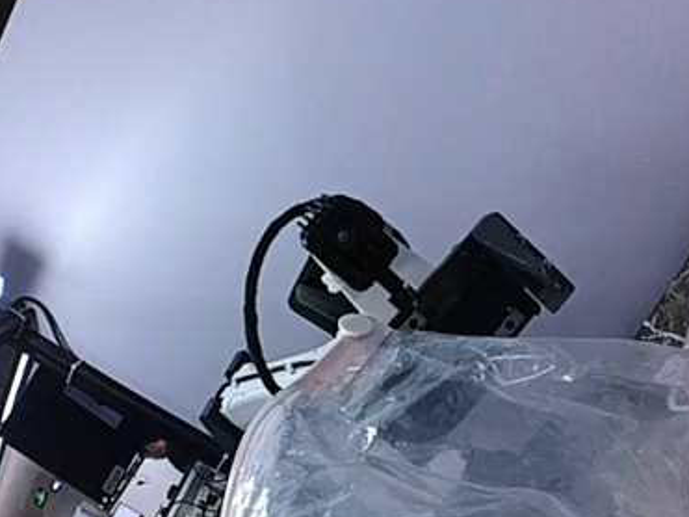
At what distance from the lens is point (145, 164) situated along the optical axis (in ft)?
2.588

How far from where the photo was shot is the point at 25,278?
0.838 m

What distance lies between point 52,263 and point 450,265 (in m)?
0.660

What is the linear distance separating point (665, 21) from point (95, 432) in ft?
3.327

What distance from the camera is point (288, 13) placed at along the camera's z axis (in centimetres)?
73.6

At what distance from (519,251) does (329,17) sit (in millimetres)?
510

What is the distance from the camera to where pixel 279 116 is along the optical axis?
76.5 cm

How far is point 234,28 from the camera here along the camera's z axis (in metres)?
0.744

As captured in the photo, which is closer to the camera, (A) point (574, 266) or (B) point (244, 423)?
(B) point (244, 423)

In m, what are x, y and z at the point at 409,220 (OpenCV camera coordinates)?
(0.080, -0.047, 0.782)

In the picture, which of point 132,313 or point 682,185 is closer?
point 682,185

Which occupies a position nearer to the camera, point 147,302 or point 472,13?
point 472,13

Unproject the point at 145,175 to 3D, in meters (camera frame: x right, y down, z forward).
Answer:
(-0.256, -0.109, 0.792)

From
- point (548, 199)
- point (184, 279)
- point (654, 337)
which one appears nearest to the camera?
point (654, 337)

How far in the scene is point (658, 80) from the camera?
716mm

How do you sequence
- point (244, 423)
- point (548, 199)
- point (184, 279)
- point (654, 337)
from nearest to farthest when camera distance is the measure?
1. point (244, 423)
2. point (654, 337)
3. point (548, 199)
4. point (184, 279)

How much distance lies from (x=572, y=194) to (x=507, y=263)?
484 millimetres

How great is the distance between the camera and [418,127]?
75.6 cm

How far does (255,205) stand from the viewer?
79.1 cm

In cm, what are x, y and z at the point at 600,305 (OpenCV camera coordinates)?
(33.5, 5.8, 78.5)

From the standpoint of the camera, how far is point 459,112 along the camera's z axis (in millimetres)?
749

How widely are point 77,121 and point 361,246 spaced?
1.920 feet

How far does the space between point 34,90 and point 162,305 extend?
0.348 meters
